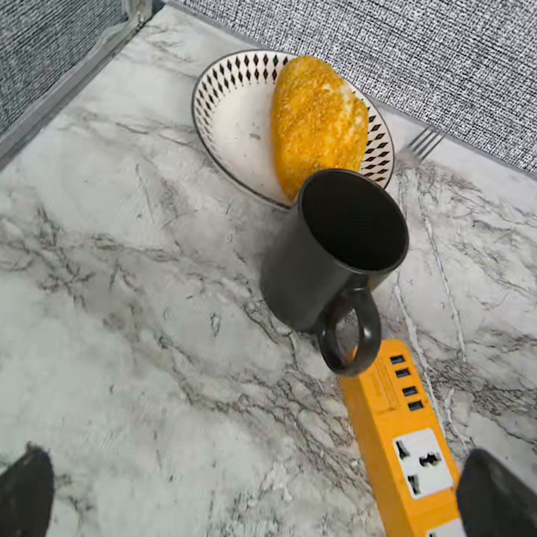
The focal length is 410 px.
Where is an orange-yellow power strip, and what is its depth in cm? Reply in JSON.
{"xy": [413, 473], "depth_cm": 25.5}
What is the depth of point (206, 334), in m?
0.29
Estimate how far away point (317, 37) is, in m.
0.53
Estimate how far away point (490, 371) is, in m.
0.34
